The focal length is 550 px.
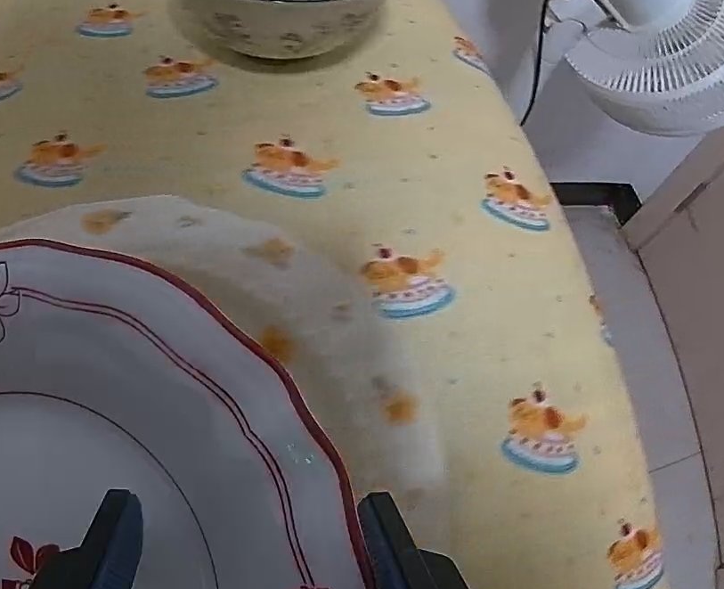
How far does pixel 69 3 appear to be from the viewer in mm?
294

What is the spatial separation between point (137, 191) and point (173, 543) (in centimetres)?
17.5

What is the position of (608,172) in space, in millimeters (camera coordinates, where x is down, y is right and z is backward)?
(-291, 581, -1167)

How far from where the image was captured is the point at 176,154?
0.250 metres

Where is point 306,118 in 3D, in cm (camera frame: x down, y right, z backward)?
(-9.1, -2.5, -27.4)

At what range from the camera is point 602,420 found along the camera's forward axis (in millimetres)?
233

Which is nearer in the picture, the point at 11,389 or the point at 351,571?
the point at 351,571

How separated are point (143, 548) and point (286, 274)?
0.327ft

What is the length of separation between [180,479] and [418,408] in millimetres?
86

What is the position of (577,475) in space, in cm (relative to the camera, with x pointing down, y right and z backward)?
(7.4, 9.7, -21.9)

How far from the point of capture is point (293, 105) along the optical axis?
276 mm

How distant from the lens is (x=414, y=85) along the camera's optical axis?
0.987ft

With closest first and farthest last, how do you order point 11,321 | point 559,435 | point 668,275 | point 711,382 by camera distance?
point 11,321 → point 559,435 → point 711,382 → point 668,275

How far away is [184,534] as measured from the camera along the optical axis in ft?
0.369

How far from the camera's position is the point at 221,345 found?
11.3cm

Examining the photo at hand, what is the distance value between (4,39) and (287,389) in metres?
0.325

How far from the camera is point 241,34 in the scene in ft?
0.777

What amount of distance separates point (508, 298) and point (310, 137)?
122 millimetres

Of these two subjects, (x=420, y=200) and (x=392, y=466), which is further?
(x=420, y=200)

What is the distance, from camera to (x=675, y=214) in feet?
3.612

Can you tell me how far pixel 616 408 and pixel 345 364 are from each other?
0.146 m

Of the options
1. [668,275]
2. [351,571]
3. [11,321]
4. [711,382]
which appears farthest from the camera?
[668,275]

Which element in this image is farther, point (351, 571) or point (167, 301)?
point (167, 301)
